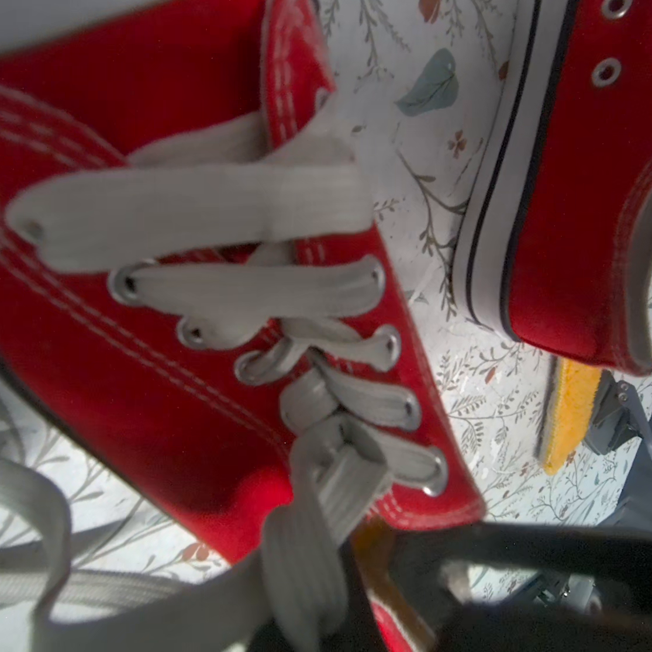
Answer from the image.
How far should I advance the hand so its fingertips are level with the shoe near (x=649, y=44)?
Approximately 8.6 cm

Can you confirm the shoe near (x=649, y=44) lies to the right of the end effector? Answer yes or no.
Yes

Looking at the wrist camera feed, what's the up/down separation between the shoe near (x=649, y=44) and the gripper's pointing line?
Up by 10.0 cm

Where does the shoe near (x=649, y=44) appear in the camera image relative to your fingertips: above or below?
Above

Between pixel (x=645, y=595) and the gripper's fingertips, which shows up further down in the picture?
Pixel (x=645, y=595)

